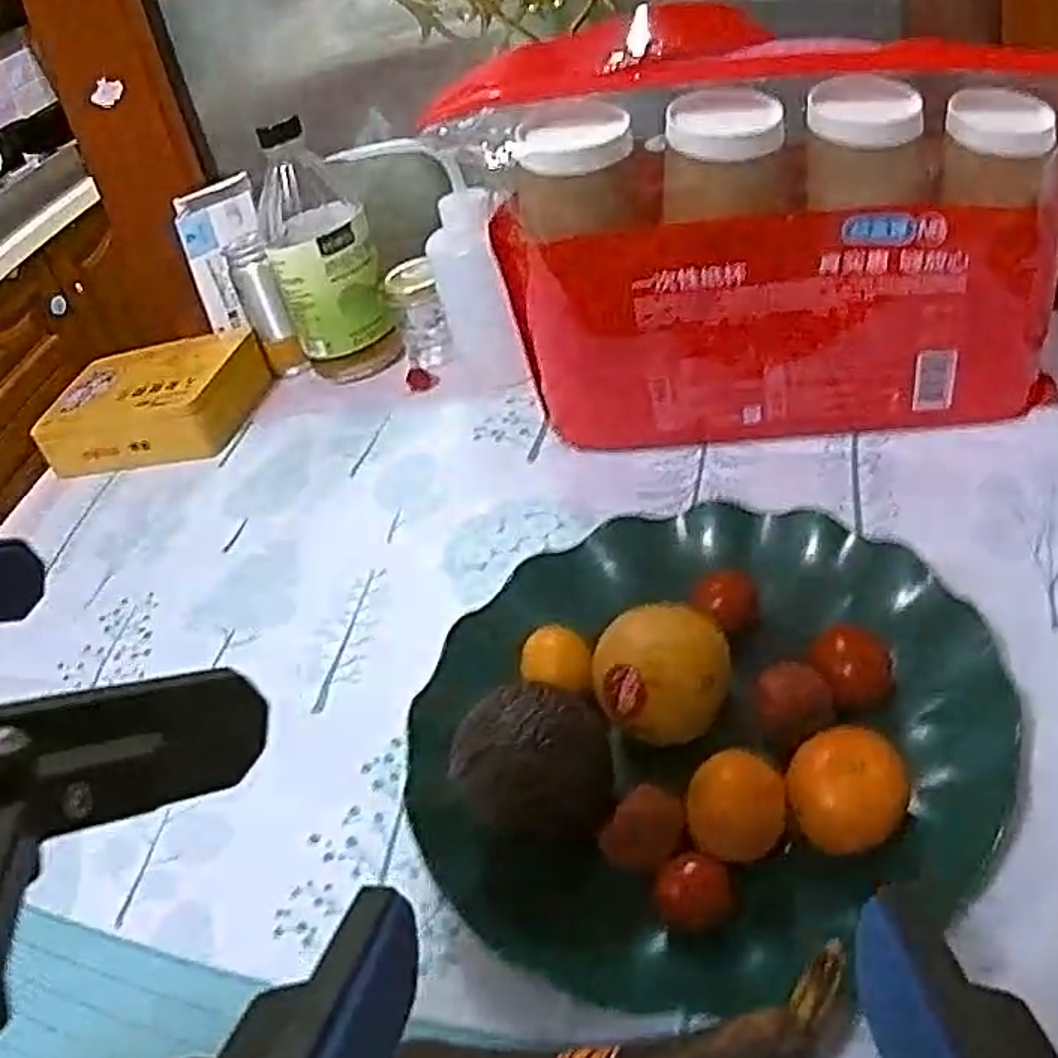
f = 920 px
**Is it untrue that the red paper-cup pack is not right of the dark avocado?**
yes

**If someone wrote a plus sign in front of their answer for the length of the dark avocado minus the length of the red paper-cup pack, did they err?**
yes

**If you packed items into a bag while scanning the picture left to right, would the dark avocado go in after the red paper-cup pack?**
no

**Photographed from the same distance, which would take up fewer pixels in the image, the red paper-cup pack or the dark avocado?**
the dark avocado

